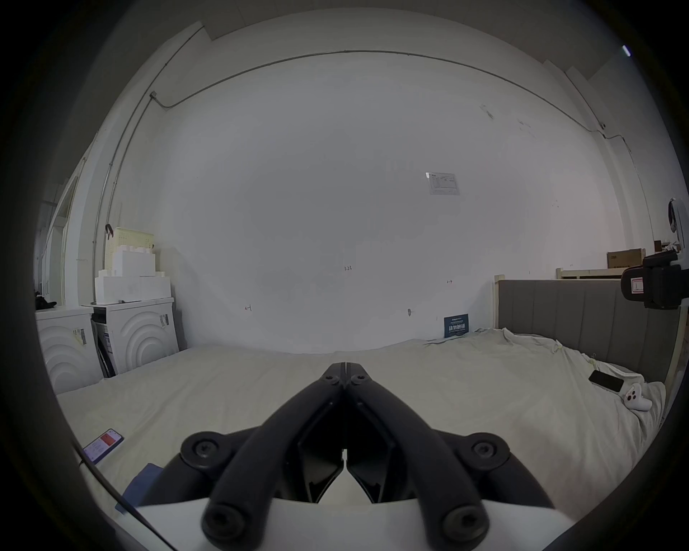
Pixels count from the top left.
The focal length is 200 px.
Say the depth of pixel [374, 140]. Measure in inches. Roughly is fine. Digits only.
46
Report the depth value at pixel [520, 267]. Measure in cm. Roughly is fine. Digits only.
112
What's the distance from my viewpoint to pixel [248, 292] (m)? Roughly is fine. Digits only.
1.18
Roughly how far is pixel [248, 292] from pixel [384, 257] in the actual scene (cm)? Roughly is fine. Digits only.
86
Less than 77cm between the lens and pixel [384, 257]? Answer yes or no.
No.
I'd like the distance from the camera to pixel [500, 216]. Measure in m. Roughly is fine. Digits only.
1.13
